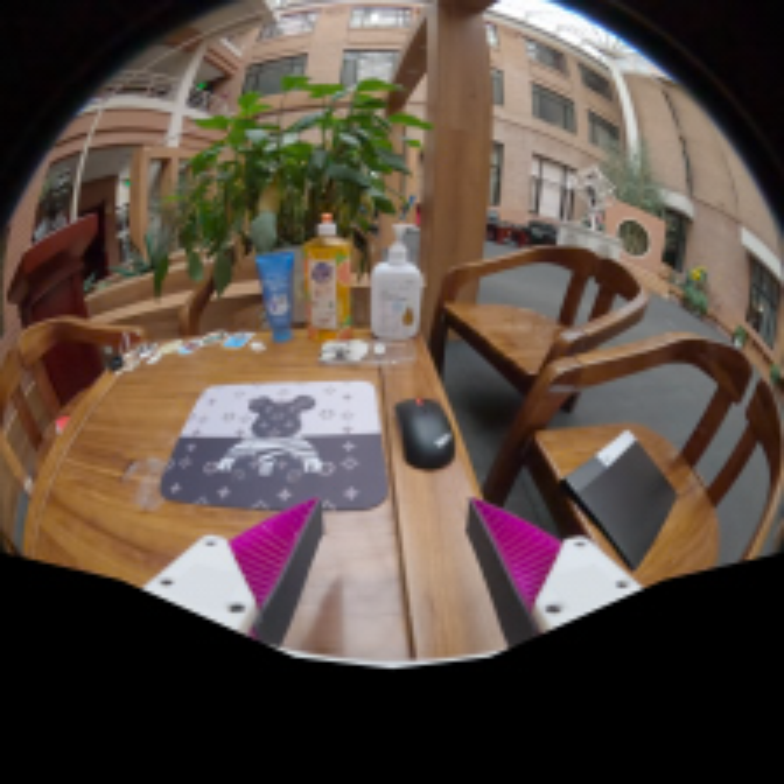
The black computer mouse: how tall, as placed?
0.03 m.
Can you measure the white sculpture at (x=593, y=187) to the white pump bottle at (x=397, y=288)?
6.23 m.
